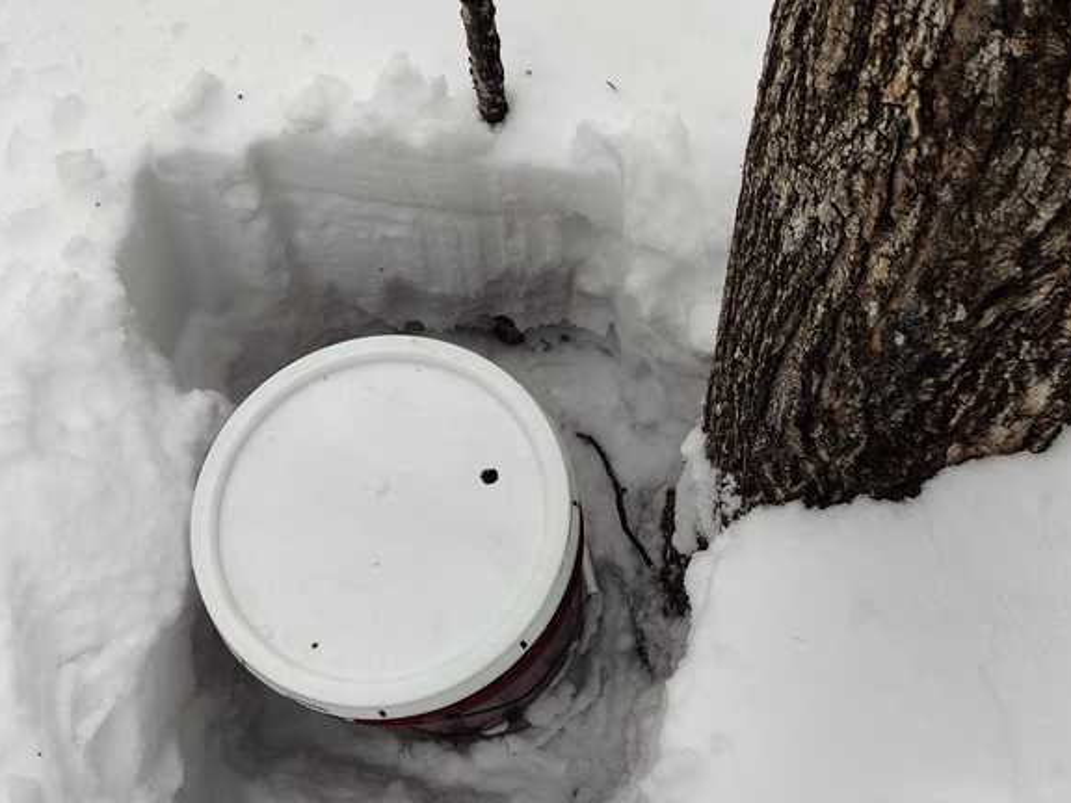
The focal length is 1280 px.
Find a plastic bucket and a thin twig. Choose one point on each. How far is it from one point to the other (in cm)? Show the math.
Plastic bucket: at (391, 538), depth ≈ 97.0 cm
Thin twig: at (618, 497), depth ≈ 127.8 cm
Offset across the image ≈ 18.5 cm
Depth offset = 127.8 - 97.0 = 30.8 cm
Total distance = √(offset across the image² + depth offset²) = √(18.5² + 30.8²) = 35.9 cm
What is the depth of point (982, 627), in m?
0.834
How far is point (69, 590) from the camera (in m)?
0.966
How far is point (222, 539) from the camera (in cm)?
99.5
